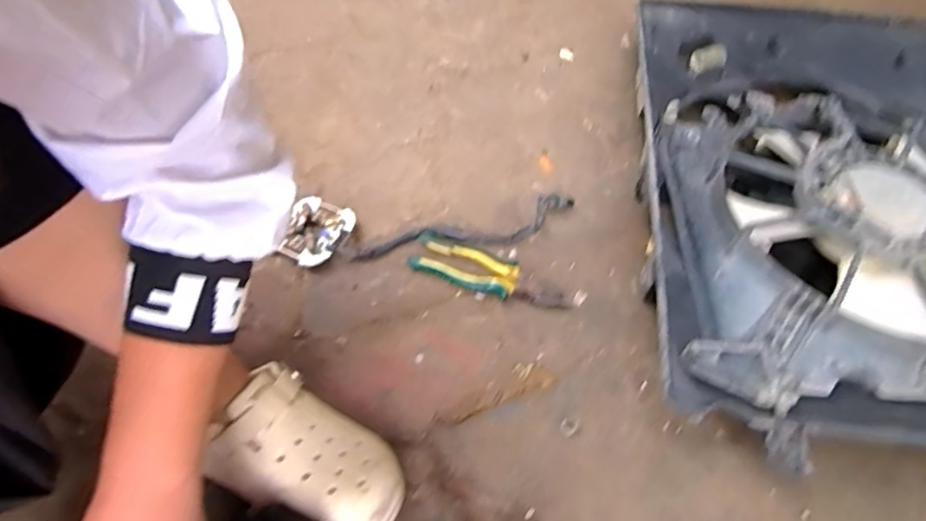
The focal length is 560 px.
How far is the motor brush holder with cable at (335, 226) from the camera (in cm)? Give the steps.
Opposite edges: (291, 208), (573, 206)
True span across the view: about 34.9 cm
Span in pixels = sqrt((573 - 291)^2 + (208 - 206)^2) = 282 px
Depth = focal length * true span / span in pixels = 560 * 34.9 / 282 = 69.3 cm
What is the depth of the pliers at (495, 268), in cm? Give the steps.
Opposite edges: (423, 246), (574, 304)
True span across the view: about 19.1 cm
Span in pixels = sqrt((574 - 423)^2 + (304 - 246)^2) = 162 px
Depth = focal length * true span / span in pixels = 560 * 19.1 / 162 = 66.0 cm
